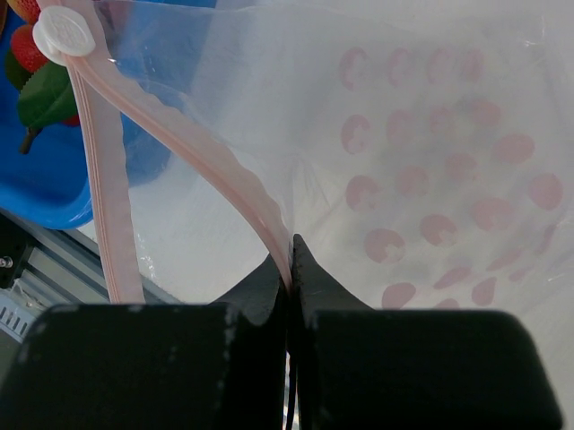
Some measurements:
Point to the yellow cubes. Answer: Not in frame.
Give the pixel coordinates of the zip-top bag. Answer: [430, 107]
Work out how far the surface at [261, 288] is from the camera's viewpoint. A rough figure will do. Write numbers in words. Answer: Ninety-seven millimetres.
